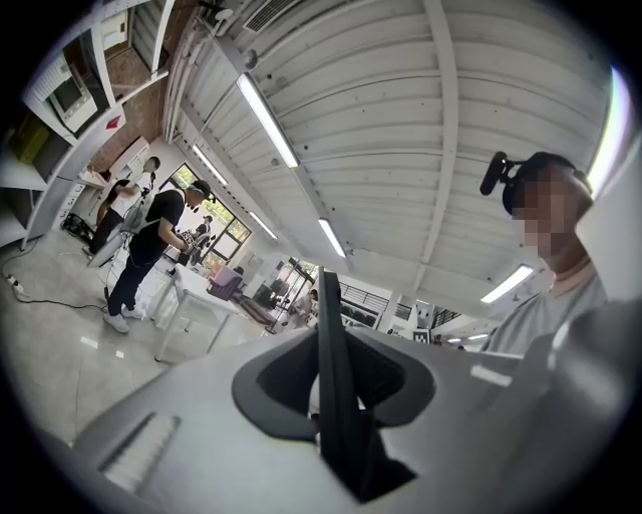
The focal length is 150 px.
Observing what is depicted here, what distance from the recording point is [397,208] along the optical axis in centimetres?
200.5

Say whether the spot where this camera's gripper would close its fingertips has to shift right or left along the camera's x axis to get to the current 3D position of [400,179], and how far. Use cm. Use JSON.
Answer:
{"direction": "right", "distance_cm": 90.9}

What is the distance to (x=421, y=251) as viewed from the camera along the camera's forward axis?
97.03 inches

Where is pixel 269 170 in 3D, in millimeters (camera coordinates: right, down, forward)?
(-1074, -1652, 2612)

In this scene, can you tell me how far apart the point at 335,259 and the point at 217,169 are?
13.956 ft

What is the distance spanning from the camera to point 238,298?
495.7 cm

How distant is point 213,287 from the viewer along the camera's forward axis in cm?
131.8

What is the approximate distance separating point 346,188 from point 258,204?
261.1cm

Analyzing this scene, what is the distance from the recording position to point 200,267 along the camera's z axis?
4229 mm

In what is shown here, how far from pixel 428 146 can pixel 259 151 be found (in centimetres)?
258.2

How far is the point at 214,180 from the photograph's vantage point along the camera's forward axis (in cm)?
393.9

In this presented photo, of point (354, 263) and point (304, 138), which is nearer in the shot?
point (304, 138)

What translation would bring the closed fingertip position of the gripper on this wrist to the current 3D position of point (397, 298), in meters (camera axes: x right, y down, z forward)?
(1.936, 1.107, 3.616)

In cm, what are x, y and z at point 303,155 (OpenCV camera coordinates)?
(-31.3, -147.3, 197.6)

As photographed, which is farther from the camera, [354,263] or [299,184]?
[354,263]

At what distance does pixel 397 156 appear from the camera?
1.385 m

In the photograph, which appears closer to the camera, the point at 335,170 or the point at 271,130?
the point at 271,130

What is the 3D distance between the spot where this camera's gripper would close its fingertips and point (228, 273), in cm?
167.4

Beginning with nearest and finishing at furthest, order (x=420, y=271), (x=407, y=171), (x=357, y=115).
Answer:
(x=357, y=115) → (x=407, y=171) → (x=420, y=271)

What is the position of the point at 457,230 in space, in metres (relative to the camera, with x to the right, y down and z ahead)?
(1.831, -0.342, 1.673)

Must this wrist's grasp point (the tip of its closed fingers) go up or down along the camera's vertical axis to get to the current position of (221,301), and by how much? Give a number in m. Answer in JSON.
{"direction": "down", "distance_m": 0.425}

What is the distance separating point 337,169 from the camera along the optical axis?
76.45 inches

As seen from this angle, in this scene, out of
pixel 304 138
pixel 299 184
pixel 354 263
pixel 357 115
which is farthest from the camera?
pixel 354 263

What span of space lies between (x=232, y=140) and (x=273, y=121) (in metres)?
1.783

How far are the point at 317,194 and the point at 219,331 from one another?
250.0 cm

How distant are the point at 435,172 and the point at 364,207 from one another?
119.0 cm

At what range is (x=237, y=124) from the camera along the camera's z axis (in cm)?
186.7
